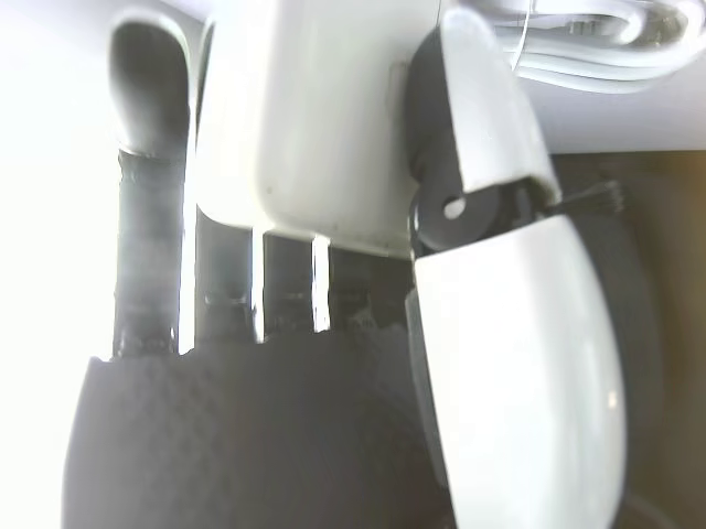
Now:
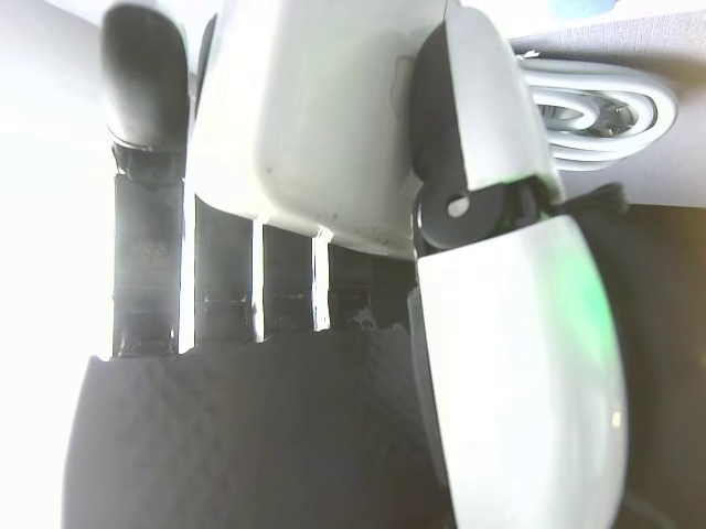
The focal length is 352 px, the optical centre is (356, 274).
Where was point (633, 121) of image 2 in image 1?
[681, 29]
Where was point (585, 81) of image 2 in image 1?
out of view
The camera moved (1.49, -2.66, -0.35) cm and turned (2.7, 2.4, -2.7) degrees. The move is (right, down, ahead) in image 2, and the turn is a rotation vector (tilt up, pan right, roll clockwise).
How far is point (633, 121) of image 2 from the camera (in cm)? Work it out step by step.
Match in image 1: (681, 29)
Lens distortion: too large to triangulate
Depth ~ 19.2 cm
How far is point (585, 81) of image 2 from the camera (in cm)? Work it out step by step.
Match in image 1: out of view, so can't triangulate
Depth ~ 16.7 cm
